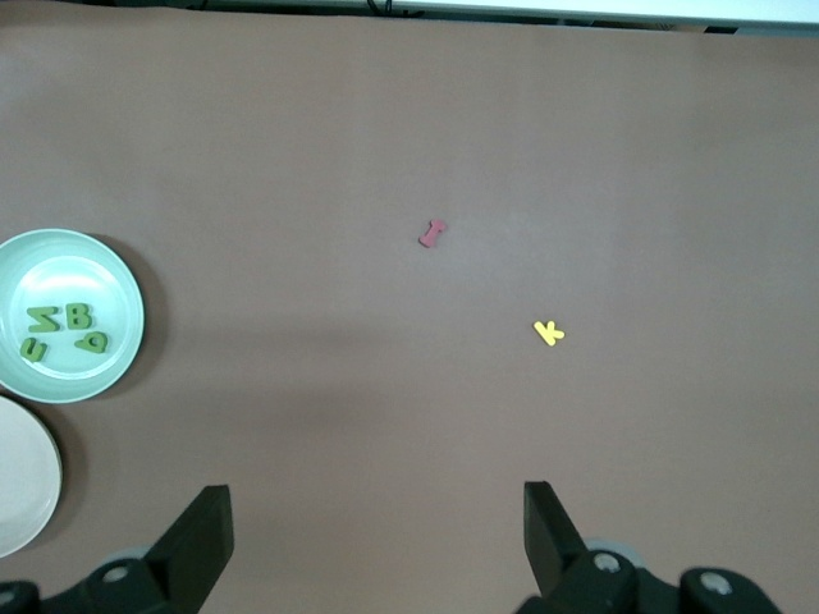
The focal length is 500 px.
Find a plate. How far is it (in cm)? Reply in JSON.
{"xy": [72, 312], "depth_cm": 57.3}
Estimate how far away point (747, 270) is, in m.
0.591
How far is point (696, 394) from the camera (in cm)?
59.8
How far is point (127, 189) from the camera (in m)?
0.577
